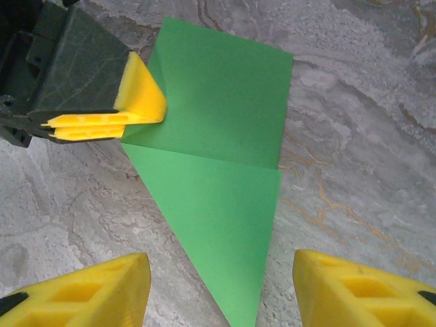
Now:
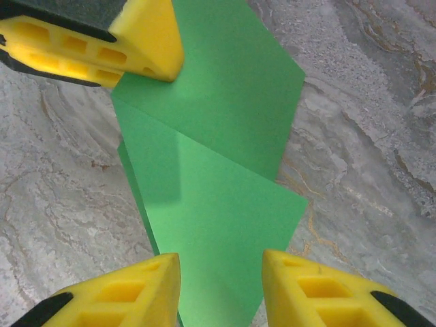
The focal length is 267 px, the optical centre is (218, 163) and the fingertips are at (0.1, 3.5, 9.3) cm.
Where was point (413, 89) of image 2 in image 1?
[413, 38]
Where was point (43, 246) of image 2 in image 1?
[103, 248]
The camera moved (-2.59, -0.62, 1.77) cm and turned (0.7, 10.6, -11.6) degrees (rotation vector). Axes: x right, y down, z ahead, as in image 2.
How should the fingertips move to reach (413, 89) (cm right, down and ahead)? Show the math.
Match in image 1: (413, 38)
Lens distortion: small
With the camera's turn undone = (413, 38) rotated by (-0.7, -10.6, 11.6) degrees = (363, 88)
Shift in x = 363 - 413 = -50 px
Pixels from centre = 363 - 218 = 145 px
Depth = (focal length * move right - pixels from centre * move ahead) / shift = (267 * (-2.59) - 145 * 1.77) / (-50) = (-691.53 - 256.65) / (-50) = -948.18 / (-50) = 19.0 cm
Right of the camera ≈ 14.0 cm
Down from the camera ≈ -5.4 cm
From the fingertips = (right, down, depth) - fingertips = (14.0, -5.4, 19.0) - (0.1, 3.5, 9.3) = (13.9, -8.9, 9.7) cm
If I closed now, would that point be between the fingertips? no
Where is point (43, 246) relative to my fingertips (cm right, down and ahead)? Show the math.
Match in image 1: (103, 248)
Lens distortion: small
With the camera's turn undone = (103, 248) rotated by (-0.7, -10.6, 11.6) degrees = (21, 228)
Shift in x = 21 - 43 = -22 px
Pixels from centre = 21 - 218 = -197 px
Depth = (focal length * move right - pixels from centre * move ahead) / shift = (267 * (-2.59) - (-197) * 1.77) / (-22) = (-691.53 - (-348.69)) / (-22) = -342.84 / (-22) = 15.6 cm
Right of the camera ≈ -10.4 cm
Down from the camera ≈ 4.9 cm
From the fingertips = (right, down, depth) - fingertips = (-10.4, 4.9, 15.6) - (0.1, 3.5, 9.3) = (-10.5, 1.4, 6.3) cm
If I closed now, would that point be between the fingertips? no
